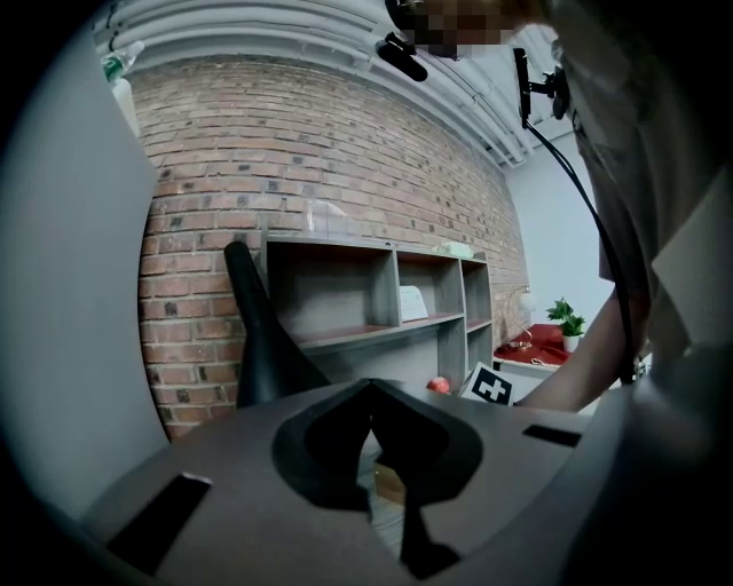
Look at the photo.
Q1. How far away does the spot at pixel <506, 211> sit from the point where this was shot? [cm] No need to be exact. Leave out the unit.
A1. 136

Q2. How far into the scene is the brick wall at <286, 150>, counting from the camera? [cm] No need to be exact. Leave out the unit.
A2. 46

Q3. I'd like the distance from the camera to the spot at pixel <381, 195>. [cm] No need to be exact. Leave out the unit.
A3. 63

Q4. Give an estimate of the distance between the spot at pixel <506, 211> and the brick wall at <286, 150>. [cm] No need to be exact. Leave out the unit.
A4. 195

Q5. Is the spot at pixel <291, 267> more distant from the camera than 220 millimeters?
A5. Yes.

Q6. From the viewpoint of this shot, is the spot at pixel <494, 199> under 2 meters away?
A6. Yes.

